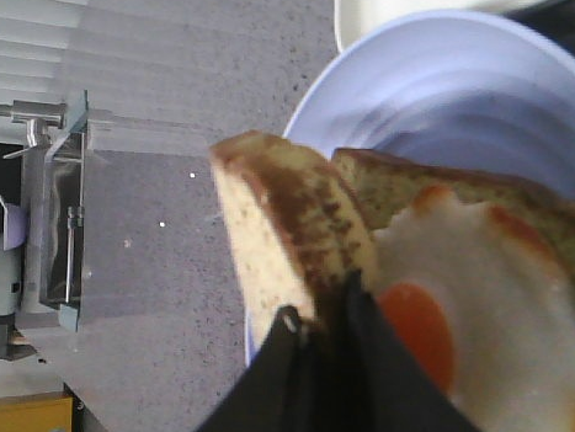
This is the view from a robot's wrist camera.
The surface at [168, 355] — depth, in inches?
I'd say 20.2 in.
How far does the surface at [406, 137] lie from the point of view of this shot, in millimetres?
Roughly 241 mm.
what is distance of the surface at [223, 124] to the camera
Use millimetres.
I'd say 425 mm.
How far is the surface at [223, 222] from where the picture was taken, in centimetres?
Depth: 41.7 cm.
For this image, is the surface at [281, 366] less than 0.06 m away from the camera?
No
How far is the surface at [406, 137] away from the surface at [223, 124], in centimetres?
Close to 20.9 cm.
